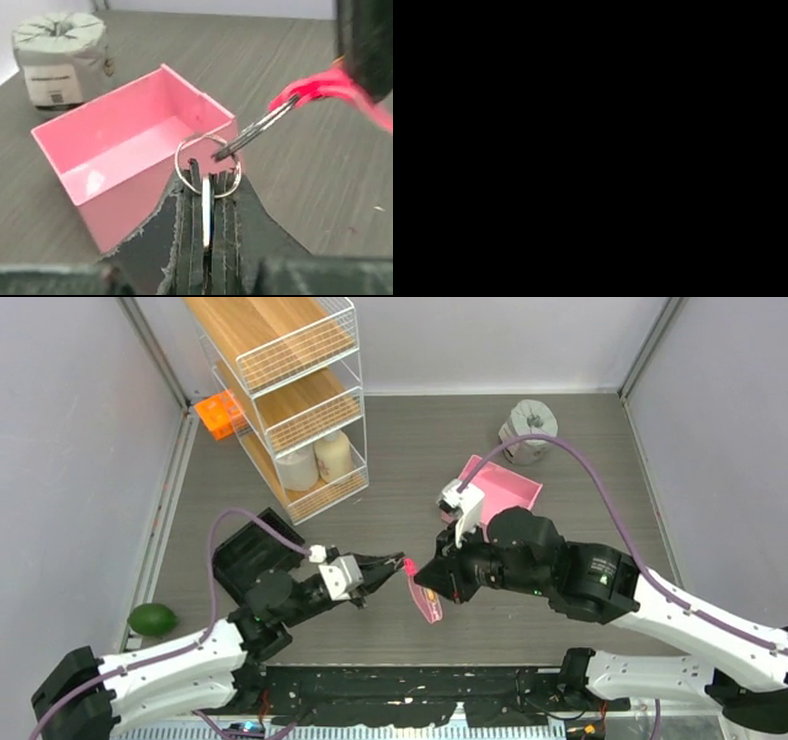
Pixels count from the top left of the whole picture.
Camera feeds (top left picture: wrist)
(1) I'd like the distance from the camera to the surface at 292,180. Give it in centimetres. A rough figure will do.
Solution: 49 centimetres.
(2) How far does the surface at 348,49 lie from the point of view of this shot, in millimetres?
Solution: About 149 millimetres from the camera.
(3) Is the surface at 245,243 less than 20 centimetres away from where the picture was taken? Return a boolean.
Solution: True
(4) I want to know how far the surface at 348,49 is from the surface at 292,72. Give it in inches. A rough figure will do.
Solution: 20 inches or so.
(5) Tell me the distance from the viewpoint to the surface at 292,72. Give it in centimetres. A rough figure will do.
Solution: Looks like 65 centimetres.
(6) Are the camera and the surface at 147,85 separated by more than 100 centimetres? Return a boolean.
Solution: False
